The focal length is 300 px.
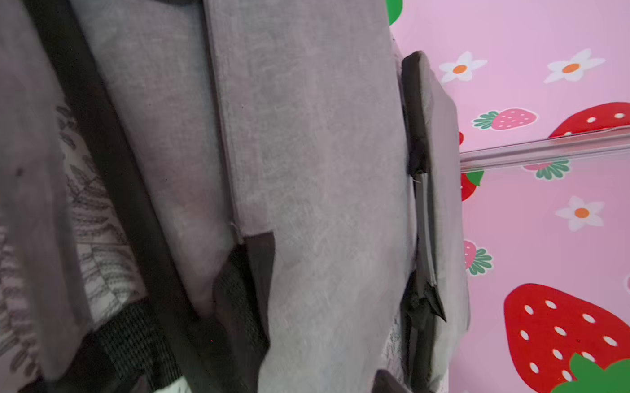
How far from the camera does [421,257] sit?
0.328m

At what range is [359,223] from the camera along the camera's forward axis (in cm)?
19.9

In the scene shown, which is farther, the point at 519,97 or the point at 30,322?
the point at 519,97

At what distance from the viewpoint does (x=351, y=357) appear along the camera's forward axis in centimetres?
18.2

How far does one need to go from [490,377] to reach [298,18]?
2.279 ft

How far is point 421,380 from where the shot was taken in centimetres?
36.5

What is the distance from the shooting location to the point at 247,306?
0.367 ft

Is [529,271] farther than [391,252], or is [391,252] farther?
[529,271]

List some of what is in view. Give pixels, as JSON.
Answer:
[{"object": "black strap", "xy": [122, 210]}]

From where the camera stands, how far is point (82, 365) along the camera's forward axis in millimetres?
86

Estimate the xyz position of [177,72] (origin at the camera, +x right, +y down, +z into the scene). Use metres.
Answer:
(-0.045, -0.038, 0.092)

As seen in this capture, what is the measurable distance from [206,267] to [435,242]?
0.942 feet

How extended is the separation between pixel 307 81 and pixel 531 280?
0.666 meters

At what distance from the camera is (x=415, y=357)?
0.362 meters

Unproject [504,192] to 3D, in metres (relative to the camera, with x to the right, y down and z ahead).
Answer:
(0.392, -0.005, 0.717)

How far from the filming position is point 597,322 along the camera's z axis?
57.6 cm

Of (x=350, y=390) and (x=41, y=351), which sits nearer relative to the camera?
(x=41, y=351)

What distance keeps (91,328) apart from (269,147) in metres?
0.090
